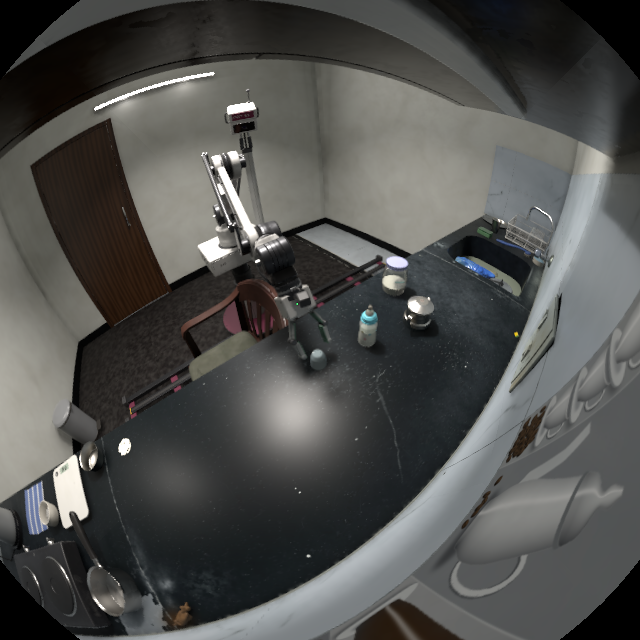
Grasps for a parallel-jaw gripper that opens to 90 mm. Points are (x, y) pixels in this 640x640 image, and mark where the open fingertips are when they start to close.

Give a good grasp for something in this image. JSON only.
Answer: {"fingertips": [[366, 307], [375, 325]]}

